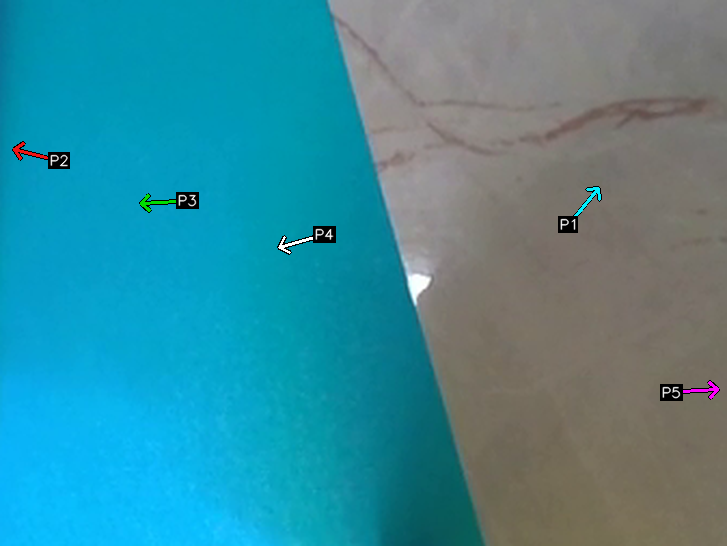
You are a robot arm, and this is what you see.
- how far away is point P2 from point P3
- 17 millimeters
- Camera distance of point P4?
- 78 millimeters
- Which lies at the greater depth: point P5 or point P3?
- point P3
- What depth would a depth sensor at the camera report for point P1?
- 60 millimeters
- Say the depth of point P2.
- 89 millimeters
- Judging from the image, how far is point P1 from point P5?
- 18 millimeters
